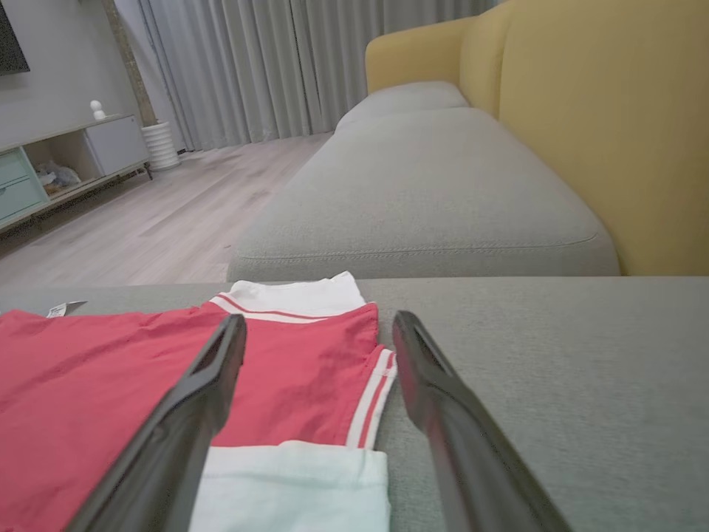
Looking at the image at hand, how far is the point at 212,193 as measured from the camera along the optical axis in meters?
2.236

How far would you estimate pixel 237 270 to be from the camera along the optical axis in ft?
1.833

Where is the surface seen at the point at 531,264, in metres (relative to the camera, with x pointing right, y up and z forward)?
(0.220, 0.000, 0.484)

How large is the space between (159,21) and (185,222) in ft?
8.882

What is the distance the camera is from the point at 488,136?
35.79 inches

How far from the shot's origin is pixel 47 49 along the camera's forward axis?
2.326 meters

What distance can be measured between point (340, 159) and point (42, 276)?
1467mm

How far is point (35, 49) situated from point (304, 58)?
2.046 m

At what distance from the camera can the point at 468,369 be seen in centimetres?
23.8

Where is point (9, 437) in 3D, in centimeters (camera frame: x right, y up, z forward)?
(-23.5, -11.6, 21.0)

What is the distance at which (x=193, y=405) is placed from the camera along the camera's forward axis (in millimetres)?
71

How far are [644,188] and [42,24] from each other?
3.426m

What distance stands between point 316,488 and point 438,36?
281.3 centimetres

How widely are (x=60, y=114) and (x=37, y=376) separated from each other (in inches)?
119.66

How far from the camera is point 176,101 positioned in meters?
3.645

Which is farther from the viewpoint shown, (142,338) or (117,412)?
(142,338)

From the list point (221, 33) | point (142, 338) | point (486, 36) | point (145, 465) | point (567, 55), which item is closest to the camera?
point (145, 465)

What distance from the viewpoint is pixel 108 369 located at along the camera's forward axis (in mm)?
264

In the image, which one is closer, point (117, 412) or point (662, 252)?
point (117, 412)

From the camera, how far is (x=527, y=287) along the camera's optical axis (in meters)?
0.334

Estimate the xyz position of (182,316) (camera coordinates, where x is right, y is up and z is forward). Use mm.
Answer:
(-155, -45, 310)

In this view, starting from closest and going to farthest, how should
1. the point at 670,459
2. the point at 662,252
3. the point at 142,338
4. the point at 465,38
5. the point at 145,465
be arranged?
the point at 145,465
the point at 670,459
the point at 142,338
the point at 662,252
the point at 465,38

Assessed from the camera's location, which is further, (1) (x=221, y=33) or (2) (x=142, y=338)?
(1) (x=221, y=33)
